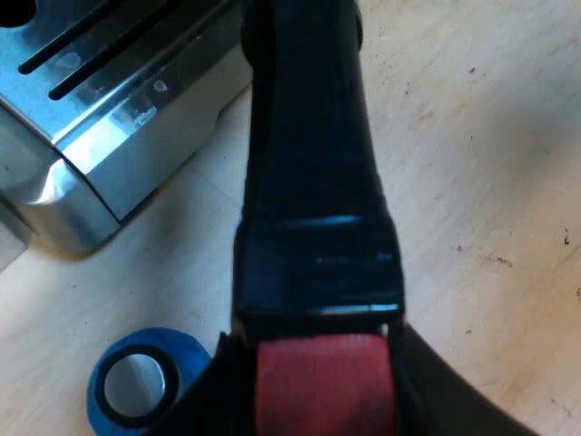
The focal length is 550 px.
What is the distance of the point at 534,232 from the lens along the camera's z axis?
280 mm

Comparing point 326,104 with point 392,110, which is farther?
point 392,110

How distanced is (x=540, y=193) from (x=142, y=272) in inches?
8.02

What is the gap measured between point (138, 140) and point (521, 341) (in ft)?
0.63

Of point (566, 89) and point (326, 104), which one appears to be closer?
point (326, 104)

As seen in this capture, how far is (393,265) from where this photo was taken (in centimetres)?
8.4

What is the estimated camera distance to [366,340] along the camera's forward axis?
0.272 feet

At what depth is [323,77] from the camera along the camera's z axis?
9.9cm

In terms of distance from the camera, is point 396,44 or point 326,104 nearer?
point 326,104

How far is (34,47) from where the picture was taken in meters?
0.21

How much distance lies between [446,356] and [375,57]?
16.3cm

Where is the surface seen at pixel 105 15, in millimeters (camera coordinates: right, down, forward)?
(-76, -86, 221)

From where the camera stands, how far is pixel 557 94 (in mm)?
313

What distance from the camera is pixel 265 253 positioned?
8.4 cm

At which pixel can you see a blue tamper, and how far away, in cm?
(136,386), 16.2 cm

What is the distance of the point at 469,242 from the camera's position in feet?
0.90

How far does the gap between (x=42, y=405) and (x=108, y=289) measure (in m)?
0.05

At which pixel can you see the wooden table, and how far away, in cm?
(490, 182), 28.7 cm

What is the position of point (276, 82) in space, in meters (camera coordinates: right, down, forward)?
(-0.004, -0.027, 0.099)
